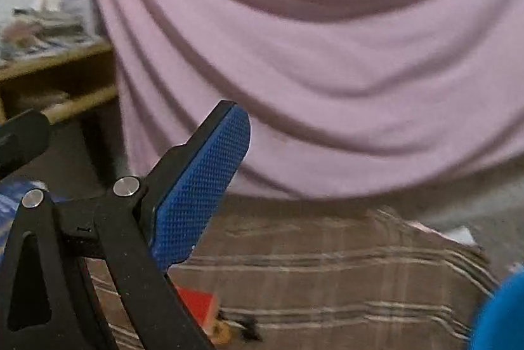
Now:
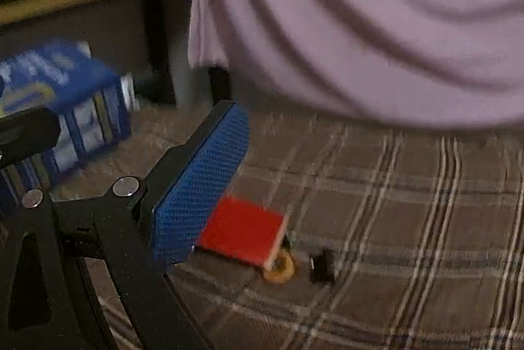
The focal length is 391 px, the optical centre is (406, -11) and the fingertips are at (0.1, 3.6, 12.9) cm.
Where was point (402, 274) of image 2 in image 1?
[306, 327]
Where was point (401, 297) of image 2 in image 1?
[306, 343]
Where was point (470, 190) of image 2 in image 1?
[351, 257]
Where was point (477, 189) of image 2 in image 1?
[357, 256]
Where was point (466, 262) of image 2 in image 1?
[350, 313]
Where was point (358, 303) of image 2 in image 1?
out of view
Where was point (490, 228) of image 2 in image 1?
[367, 285]
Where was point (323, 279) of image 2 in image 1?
[251, 338]
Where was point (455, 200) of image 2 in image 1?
[339, 267]
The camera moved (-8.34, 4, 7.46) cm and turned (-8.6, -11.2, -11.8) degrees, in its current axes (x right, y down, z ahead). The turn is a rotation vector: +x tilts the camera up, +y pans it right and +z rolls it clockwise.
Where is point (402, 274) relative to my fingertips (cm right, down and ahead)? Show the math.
Same point in image 1: (306, 327)
Lens distortion: too large to triangulate
Depth ~ 20.2 cm
Right of the camera ~ -0.2 cm
Down from the camera ~ 18.2 cm
Offset = (right, down, depth) - fingertips = (-0.2, 18.2, 20.2) - (0.1, 3.6, 12.9) = (-0.3, 14.6, 7.3) cm
Between the fingers? no
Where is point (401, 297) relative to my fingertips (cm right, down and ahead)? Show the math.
Same point in image 1: (306, 343)
Lens distortion: too large to triangulate
Depth ~ 18.4 cm
Right of the camera ~ -0.3 cm
Down from the camera ~ 18.8 cm
Offset = (right, down, depth) - fingertips = (-0.3, 18.8, 18.4) - (0.1, 3.6, 12.9) = (-0.4, 15.2, 5.5) cm
Between the fingers? no
